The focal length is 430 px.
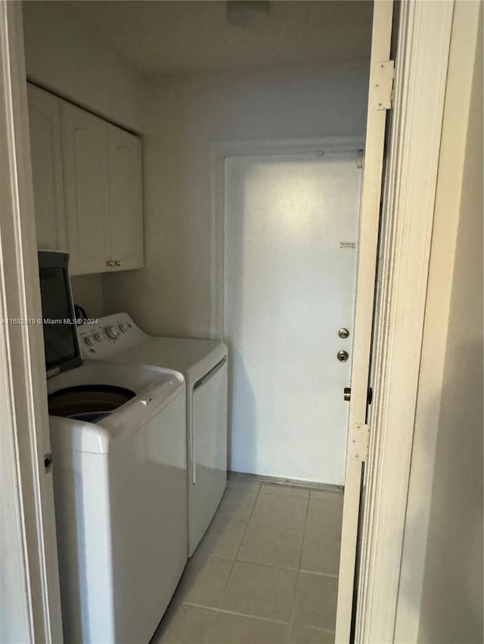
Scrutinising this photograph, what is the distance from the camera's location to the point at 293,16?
1.83 meters

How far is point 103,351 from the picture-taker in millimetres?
2125

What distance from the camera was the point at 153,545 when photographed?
1615 millimetres

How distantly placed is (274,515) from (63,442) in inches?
61.1

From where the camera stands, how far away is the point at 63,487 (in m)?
1.34

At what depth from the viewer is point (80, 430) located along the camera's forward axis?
1292mm

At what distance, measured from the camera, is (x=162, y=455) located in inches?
64.2

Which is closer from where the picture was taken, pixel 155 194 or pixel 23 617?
pixel 23 617

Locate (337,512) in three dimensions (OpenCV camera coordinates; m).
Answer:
(0.56, 1.11, 2.47)

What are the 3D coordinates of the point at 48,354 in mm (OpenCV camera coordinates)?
(-758, 127, 1662)

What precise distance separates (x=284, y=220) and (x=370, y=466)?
1773 mm

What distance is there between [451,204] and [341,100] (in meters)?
1.80

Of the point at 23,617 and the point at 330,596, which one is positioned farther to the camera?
the point at 330,596

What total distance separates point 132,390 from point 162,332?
98 centimetres

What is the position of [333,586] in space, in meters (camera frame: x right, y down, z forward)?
(0.42, 1.22, 1.95)

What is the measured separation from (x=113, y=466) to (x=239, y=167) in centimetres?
187

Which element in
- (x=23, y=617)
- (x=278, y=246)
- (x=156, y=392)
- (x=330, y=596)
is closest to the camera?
(x=23, y=617)

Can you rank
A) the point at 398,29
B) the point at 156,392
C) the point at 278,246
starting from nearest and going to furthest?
the point at 398,29, the point at 156,392, the point at 278,246

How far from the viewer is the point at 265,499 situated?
102 inches

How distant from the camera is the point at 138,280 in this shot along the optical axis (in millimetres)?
2699

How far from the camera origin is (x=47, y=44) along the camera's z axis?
1680 mm

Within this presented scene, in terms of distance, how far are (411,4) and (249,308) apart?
6.39 ft

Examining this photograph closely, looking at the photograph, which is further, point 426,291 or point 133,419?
point 133,419
